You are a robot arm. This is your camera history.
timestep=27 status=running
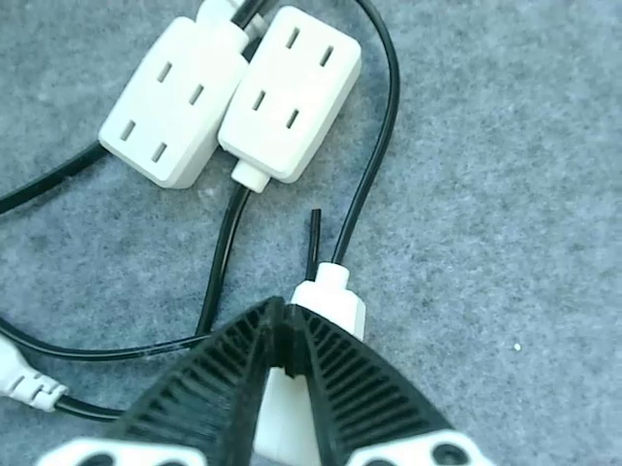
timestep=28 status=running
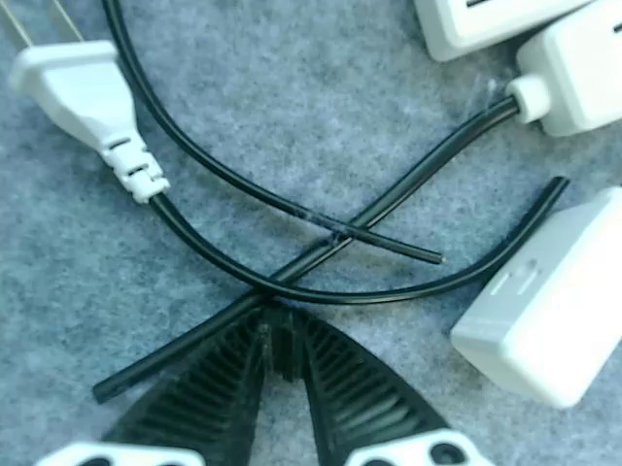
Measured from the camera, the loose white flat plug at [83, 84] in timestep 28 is 9.9 cm away.
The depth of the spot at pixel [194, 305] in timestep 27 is 15.1 cm.
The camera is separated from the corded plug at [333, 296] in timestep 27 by 11.9 cm.
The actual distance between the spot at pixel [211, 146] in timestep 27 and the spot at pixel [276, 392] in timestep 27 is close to 7.9 cm.
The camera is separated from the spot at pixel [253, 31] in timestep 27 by 14.9 cm.
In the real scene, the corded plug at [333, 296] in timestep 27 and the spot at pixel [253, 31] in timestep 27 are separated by 9.4 cm, point to point.
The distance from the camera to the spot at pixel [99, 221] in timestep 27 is 15.6 cm.
